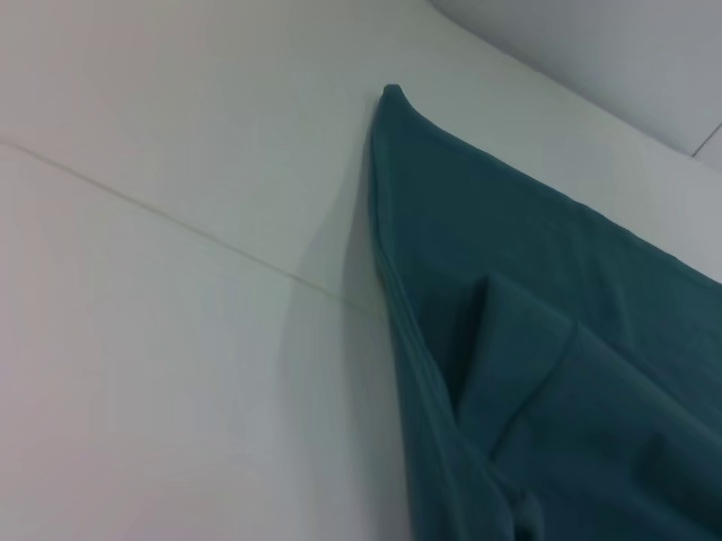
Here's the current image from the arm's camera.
- spatial distance the spot at pixel (75,27) to the blue shirt near (542,316): 29.9 cm
- the spot at pixel (334,143) range from camera: 43.2 cm
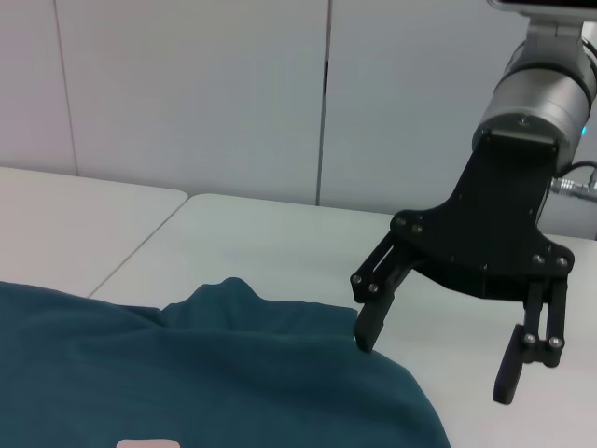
- spatial distance the shirt near (205,372) to the spot at pixel (293,216): 34.5 cm
- the spot at pixel (352,429) range from camera: 44.0 cm
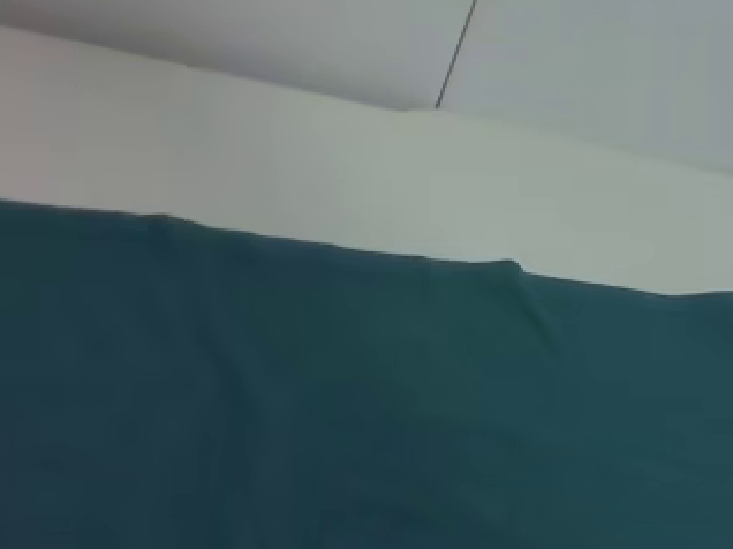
- spatial distance the spot at pixel (462,93) to the spot at pixel (563,485): 48.7 cm
- the spot at pixel (630,116) range from camera: 105.3 cm
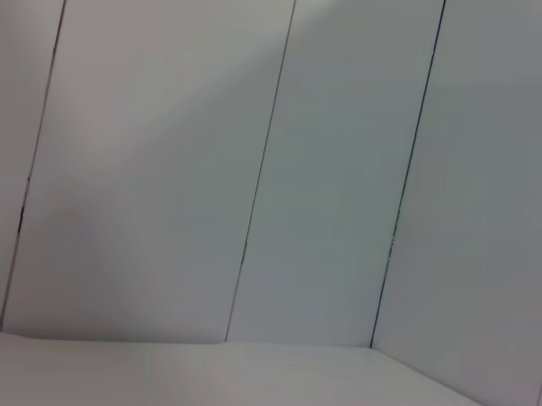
- spatial distance the wall panels near (340,168) to the spot at pixel (337,128): 8.7 cm
- the wall panels near (340,168) range from camera: 110.6 cm
